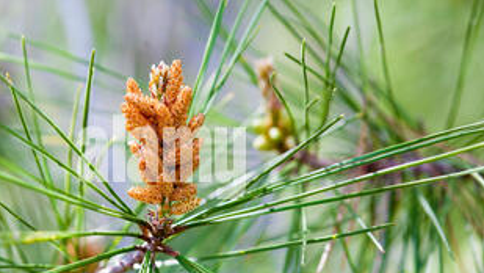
In this picture, how far from the camera is the male pine cone near column 163, row 140, in centimetres? Use a full sentence. -> From the lens, the male pine cone near column 163, row 140 is about 24.4 cm away.
Find the distance between the male pine cone near column 163, row 140 and the spot at column 144, row 109. Give it in centimetres. Use a full sentence. -> distance from the male pine cone near column 163, row 140 to the spot at column 144, row 109 is roughly 1.0 cm
Depth estimate for the spot at column 144, row 109, please. Give it in centimetres. Use a full sentence. -> The spot at column 144, row 109 is at a depth of 24.1 cm.
